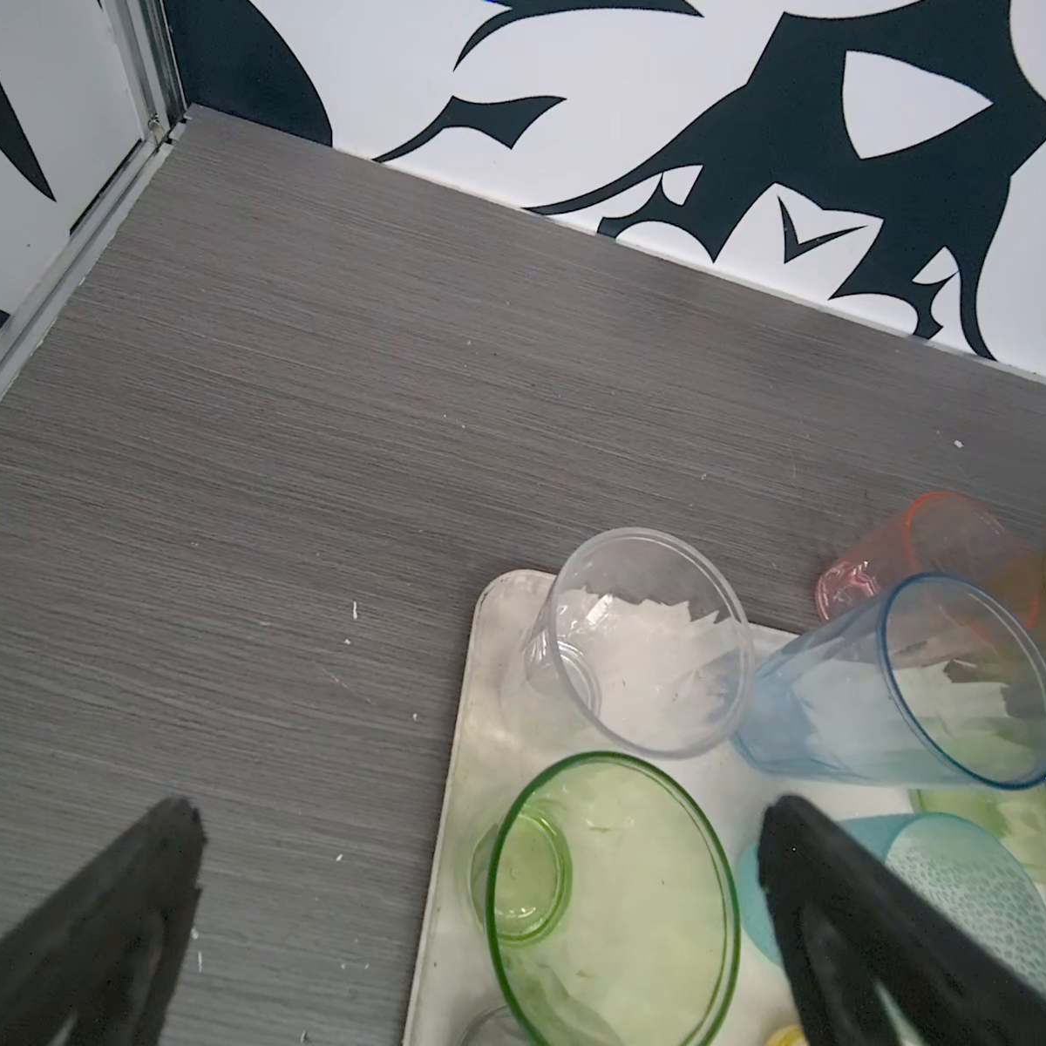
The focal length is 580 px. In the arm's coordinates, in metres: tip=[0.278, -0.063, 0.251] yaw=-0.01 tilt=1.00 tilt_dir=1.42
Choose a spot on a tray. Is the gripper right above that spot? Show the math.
Tray: at (451, 993)
Going straight down, the gripper lands at: (375, 852)
Error right in the picture: about 0.040 m
Error up in the picture: about -0.055 m
Picture right, in the arm's axes = (cos(yaw), sin(yaw)) = (cos(-0.01), sin(-0.01)) = (1.000, -0.010)
Picture up, in the arm's axes = (-sin(yaw), cos(yaw)) = (0.010, 1.000)
Move = error right * picture right + error up * picture up = 0.040 * (1.000, -0.010) + (-0.055) * (0.010, 1.000) = (0.039, -0.055) m
Goal = tip + move = (0.278, -0.063) + (0.039, -0.055) = (0.317, -0.118) m
Distance to move = sqrt(0.039^2 + (-0.055)^2) = 0.067 m
Lined up (within 0.02 m)? 0.067 >= 0.02, so no
